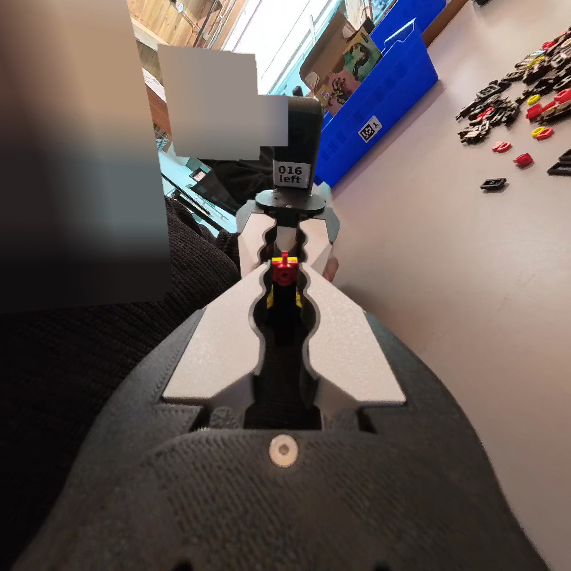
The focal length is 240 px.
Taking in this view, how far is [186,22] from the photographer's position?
4.300 meters

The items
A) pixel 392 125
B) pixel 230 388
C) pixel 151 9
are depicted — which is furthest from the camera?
pixel 151 9

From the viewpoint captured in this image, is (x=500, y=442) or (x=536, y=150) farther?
(x=536, y=150)

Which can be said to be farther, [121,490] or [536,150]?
[536,150]

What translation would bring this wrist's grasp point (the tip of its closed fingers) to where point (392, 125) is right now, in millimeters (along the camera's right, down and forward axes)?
(220, -313, 340)

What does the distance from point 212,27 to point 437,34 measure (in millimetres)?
6031

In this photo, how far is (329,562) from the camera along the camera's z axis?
0.122 feet

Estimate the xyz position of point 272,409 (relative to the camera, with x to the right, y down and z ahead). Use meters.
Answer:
(-0.011, 0.101, 0.196)

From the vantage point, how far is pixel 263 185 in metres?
1.091

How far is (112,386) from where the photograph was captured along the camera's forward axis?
0.502 feet

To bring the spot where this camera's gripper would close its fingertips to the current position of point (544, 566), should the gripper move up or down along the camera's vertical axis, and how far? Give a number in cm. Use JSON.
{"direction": "down", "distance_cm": 6.1}

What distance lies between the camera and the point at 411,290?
0.681 ft

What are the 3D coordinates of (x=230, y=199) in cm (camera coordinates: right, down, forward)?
(-30.3, -46.7, 130.9)

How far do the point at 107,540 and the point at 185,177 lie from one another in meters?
5.459

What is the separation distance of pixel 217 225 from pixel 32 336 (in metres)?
0.971

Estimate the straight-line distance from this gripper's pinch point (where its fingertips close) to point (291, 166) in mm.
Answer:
142

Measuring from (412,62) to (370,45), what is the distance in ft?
0.456

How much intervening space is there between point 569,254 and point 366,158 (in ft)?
1.466

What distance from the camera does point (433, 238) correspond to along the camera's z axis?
22.3 centimetres

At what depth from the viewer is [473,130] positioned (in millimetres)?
259

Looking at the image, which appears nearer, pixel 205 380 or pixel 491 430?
pixel 205 380

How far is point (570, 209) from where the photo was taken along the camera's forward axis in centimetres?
14.7

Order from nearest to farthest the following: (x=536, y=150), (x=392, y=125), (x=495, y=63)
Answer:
(x=536, y=150)
(x=495, y=63)
(x=392, y=125)

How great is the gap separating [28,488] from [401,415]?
0.569ft

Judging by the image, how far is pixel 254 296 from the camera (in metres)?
0.102

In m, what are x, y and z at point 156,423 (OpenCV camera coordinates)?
(-0.031, 0.034, 0.058)

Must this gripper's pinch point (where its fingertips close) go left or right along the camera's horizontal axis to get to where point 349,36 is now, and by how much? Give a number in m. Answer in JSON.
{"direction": "right", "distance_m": 0.139}
